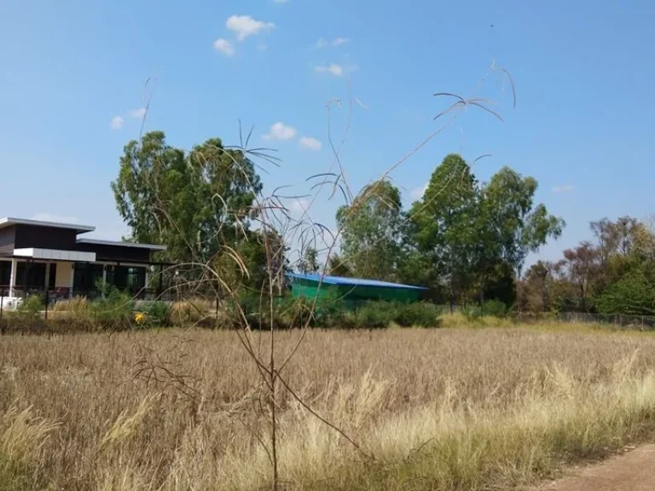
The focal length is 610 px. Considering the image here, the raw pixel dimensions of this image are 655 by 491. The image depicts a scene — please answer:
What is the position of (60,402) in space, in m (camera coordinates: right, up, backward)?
(-3.35, -1.98, -7.73)

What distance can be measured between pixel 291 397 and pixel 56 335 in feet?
44.1

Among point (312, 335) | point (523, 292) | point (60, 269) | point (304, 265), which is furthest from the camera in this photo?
point (523, 292)

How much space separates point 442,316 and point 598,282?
89.7 feet

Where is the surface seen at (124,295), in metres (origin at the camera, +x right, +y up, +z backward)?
(-7.92, -1.95, -24.03)

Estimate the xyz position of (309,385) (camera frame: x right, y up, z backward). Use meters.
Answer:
(-0.31, -2.35, -10.30)

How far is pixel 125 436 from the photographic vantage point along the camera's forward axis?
597cm

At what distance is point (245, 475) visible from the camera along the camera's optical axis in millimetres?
5191

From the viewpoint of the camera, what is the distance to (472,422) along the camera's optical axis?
24.5 feet

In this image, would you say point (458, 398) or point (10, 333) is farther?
point (10, 333)

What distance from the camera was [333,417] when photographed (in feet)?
24.5

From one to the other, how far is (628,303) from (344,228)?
167ft

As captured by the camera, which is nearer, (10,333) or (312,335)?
(10,333)

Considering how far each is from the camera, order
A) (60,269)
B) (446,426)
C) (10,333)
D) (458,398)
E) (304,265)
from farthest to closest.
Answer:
(60,269), (10,333), (458,398), (446,426), (304,265)

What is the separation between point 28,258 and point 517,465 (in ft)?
107

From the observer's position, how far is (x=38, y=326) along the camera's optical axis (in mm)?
22281

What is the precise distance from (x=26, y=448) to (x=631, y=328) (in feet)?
145

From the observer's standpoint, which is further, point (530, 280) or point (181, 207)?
point (530, 280)

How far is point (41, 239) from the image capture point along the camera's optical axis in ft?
134

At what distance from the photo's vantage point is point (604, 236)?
68000 millimetres

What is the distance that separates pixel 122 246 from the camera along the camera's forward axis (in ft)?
149

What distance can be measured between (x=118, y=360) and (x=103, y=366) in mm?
1010

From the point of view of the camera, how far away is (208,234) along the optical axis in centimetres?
565
